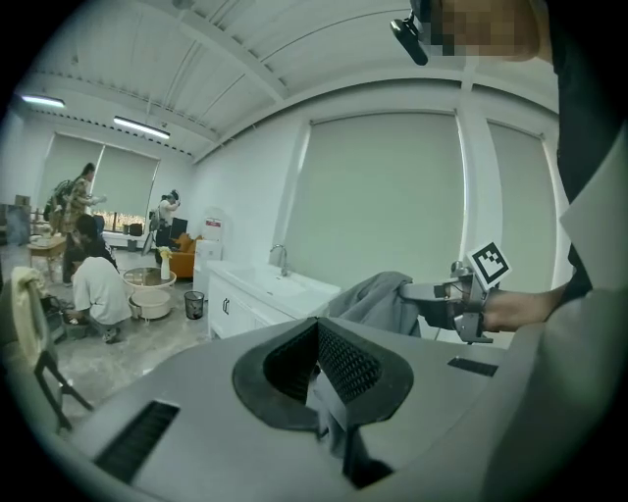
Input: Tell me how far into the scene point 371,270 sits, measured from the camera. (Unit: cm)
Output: 116.9 centimeters
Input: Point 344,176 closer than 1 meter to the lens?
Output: No
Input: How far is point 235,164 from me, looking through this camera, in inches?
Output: 82.7 inches
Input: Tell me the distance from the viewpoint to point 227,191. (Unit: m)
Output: 2.122 meters
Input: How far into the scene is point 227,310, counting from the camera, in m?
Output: 1.012 meters
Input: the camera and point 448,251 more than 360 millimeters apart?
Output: Yes
